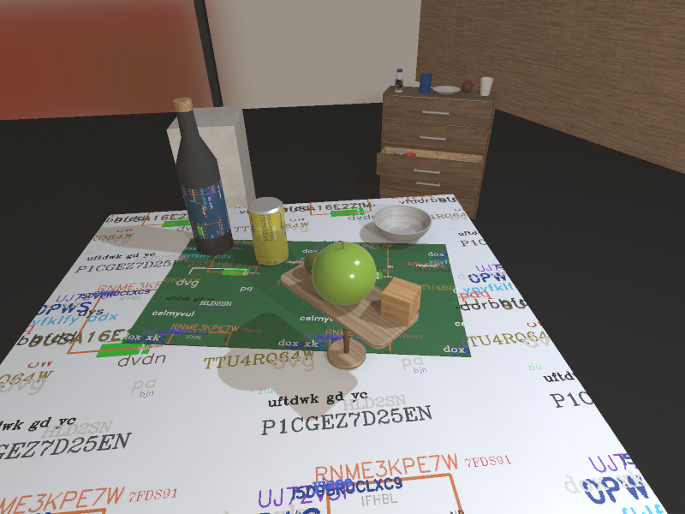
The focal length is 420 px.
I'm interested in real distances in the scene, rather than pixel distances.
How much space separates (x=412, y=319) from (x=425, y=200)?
57.7 cm

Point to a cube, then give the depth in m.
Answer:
(401, 301), 0.508 m

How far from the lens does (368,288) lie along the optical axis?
0.53 m

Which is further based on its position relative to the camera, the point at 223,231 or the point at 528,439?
the point at 223,231

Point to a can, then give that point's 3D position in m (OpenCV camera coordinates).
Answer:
[268,230], at (-0.138, -0.049, 0.791)

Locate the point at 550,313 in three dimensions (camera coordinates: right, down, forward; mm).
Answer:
(992, 267, 2020)

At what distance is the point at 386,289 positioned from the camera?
0.52 m

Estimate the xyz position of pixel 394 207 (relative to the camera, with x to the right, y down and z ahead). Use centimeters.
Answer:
(11.5, -11.0, 94.6)

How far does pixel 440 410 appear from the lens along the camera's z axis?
1.859 feet

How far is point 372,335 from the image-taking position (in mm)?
512

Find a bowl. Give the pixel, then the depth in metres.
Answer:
(402, 223), 0.947 metres

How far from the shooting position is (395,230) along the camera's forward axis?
0.93 meters

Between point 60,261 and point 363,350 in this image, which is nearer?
point 363,350

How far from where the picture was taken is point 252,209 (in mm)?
778

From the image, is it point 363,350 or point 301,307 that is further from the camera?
point 301,307

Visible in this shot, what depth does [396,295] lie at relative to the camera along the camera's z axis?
0.51 m

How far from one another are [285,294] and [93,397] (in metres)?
0.33

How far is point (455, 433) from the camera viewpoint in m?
0.54

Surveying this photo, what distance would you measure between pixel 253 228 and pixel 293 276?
0.23m

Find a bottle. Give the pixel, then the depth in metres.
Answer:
(201, 186), 0.788 metres

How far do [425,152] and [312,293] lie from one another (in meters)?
2.25
